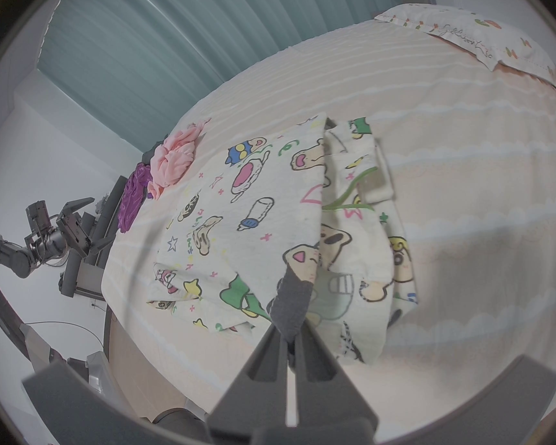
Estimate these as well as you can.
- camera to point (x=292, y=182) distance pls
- roughly 5.1 in
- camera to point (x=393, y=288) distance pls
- roughly 3.5 in
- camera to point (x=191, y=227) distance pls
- roughly 7.5 in
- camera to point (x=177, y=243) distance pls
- roughly 7.6 in
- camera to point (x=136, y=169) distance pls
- roughly 22.4 in
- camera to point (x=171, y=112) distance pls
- roughly 57.0 in
